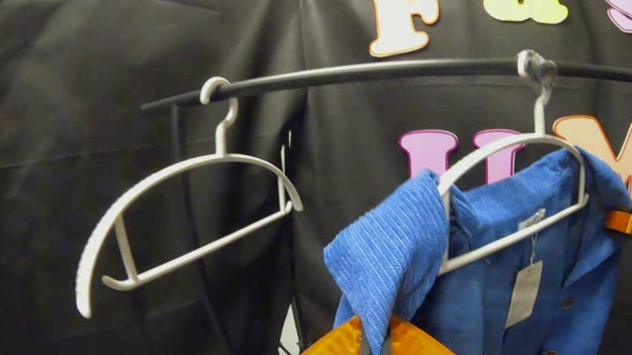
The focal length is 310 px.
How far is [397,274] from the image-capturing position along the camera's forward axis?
0.13m

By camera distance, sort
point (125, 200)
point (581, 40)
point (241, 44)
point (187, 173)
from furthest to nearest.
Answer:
point (241, 44) → point (581, 40) → point (187, 173) → point (125, 200)

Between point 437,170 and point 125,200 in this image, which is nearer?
point 125,200

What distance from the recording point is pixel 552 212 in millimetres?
251

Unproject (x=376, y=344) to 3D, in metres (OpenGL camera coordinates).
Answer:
(0.021, -0.075, -0.102)

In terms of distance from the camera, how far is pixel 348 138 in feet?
2.81

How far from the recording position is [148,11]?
0.58 metres

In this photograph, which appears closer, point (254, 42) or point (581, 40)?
point (581, 40)

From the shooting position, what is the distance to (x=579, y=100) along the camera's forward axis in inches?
18.96

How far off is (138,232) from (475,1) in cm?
108.5

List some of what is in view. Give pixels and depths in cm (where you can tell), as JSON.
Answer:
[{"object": "blue corduroy shirt", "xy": [527, 288], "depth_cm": 25.7}, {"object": "bare hanger", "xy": [200, 251]}, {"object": "black rail", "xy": [375, 71], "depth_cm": 26.2}]

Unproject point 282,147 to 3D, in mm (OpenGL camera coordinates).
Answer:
(-97, 98, -863)

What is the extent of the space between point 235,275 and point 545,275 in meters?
0.71

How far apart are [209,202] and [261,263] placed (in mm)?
273

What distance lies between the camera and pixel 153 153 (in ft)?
1.94

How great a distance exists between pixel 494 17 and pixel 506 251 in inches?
30.14

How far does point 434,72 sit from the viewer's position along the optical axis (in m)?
0.25

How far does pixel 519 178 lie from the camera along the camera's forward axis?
0.26 metres
